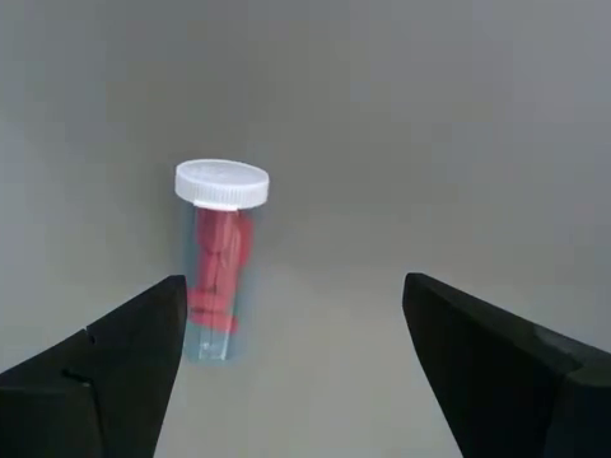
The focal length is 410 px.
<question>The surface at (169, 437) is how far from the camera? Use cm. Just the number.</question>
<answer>16.1</answer>
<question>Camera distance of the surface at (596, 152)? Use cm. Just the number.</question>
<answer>13.2</answer>
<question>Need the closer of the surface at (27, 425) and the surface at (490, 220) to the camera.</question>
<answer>surface at (27, 425)</answer>
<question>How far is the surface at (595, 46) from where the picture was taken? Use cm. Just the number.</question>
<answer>12.2</answer>
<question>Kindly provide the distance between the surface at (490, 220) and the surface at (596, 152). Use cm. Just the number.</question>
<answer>3.5</answer>
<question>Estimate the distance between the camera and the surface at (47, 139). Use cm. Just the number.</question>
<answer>11.8</answer>
